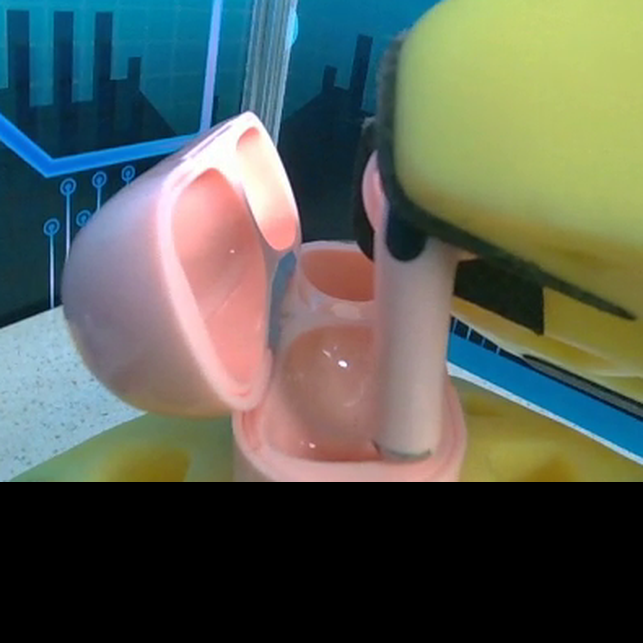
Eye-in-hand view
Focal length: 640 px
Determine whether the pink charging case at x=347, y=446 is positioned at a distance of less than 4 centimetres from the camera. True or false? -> false
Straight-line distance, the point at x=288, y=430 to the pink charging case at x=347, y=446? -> roughly 0.6 centimetres
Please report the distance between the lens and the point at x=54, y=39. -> roughly 55.6 centimetres
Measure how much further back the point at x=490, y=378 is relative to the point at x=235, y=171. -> roughly 60.1 centimetres
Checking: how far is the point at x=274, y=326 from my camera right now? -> roughly 7.2 centimetres
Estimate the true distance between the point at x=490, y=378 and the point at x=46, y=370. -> roughly 43.5 centimetres
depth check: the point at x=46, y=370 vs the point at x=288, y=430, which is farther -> the point at x=46, y=370
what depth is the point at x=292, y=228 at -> roughly 9.5 centimetres
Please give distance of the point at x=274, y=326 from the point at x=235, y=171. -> roughly 1.9 centimetres
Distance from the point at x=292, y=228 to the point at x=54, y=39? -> roughly 54.8 centimetres
